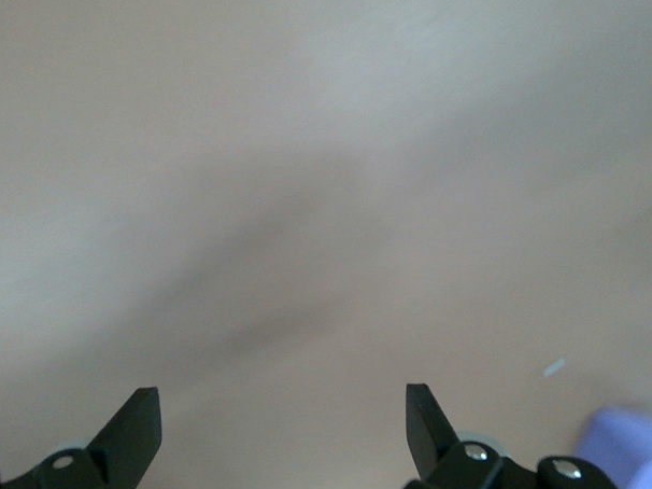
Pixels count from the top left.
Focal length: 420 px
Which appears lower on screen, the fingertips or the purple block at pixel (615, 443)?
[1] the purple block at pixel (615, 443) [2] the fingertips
1
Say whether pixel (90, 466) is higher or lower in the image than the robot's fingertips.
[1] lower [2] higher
1
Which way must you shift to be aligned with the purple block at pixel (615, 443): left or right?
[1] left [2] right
2
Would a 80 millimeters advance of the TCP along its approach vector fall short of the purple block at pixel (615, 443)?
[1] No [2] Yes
2
